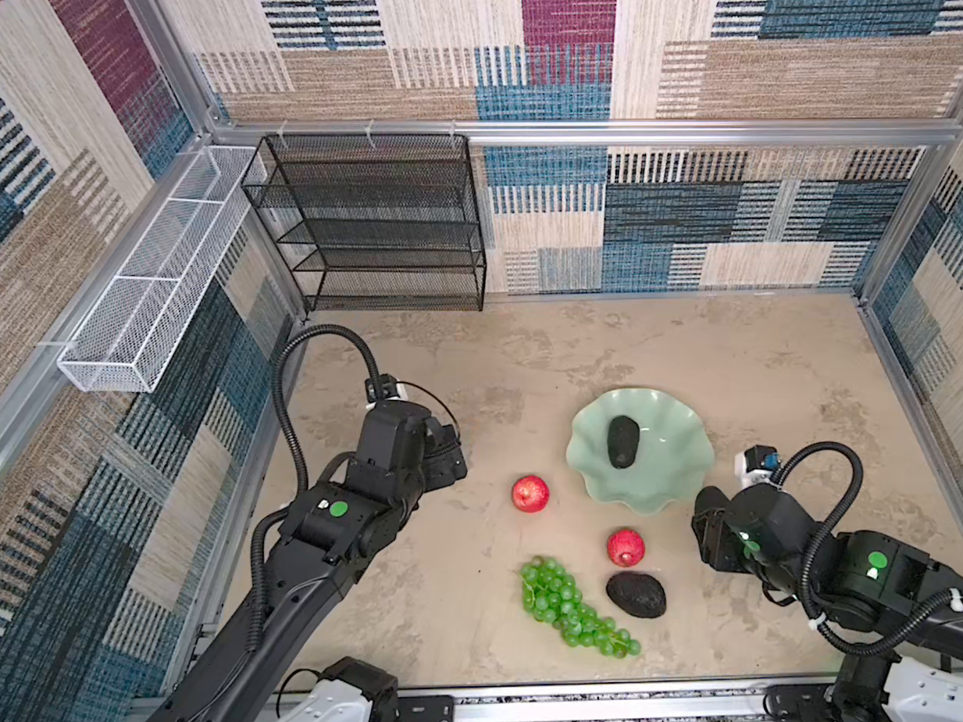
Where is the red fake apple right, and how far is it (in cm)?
(626, 548), 84.4 cm
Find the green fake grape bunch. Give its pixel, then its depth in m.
(551, 595), 0.811 m
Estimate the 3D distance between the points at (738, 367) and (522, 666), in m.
0.639
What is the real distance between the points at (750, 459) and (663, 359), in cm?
45.1
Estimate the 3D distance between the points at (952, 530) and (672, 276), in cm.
66.6
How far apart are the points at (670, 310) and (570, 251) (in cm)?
24.1
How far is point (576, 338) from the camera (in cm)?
117.5
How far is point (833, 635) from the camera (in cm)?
53.5
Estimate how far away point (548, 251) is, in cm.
119.2
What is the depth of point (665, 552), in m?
0.870
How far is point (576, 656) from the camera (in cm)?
79.8
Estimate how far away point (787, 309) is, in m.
1.224
